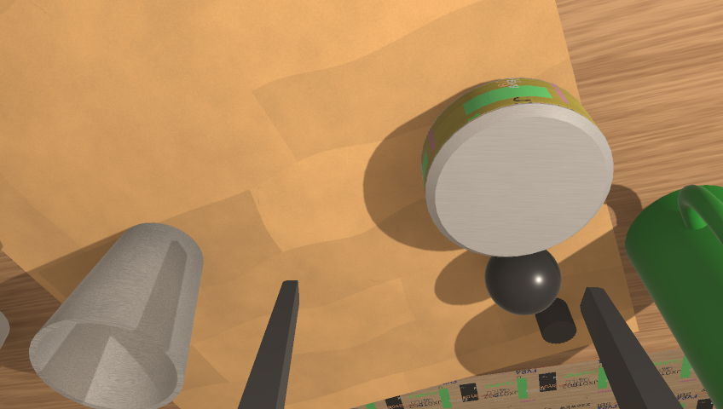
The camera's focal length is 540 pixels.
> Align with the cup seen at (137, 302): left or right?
Left.
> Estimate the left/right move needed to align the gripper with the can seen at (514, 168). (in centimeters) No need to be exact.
Right: 5 cm.
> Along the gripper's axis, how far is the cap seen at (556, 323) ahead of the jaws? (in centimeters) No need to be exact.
13 cm.
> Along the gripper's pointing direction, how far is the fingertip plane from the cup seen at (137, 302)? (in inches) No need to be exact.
3 in.
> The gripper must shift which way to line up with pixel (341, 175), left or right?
Left.
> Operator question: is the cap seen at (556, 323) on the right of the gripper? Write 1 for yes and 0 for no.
1
